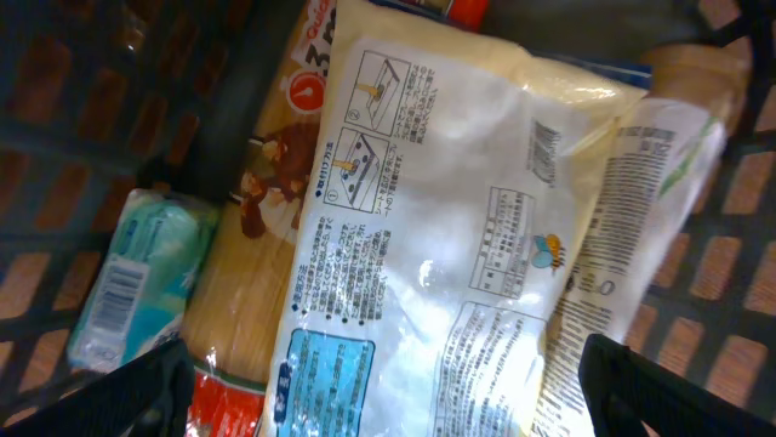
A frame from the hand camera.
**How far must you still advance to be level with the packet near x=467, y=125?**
0.085 m

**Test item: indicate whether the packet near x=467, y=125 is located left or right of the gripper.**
Right

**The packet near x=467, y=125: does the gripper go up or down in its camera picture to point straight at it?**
Up

